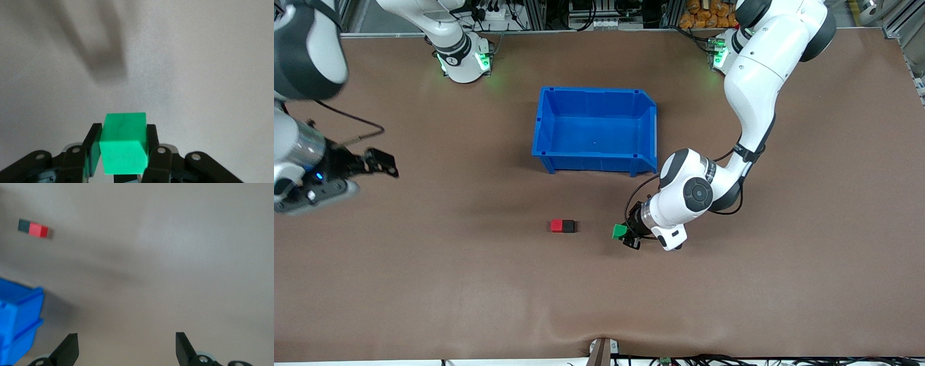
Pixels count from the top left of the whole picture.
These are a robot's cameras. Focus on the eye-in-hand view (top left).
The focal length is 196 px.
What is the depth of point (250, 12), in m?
0.200
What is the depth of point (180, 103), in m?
0.256
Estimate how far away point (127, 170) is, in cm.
13.7
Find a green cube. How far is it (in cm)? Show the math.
Position in the image: (123, 143)
Edges: (122, 113), (124, 174)
Span in pixels = √((124 − 122)² + (174 − 113)²) = 61 px
Physical span ≈ 4.3 cm
Distance = focal length × physical span / span in pixels = 196 × 4.3 / 61 = 13.8 cm
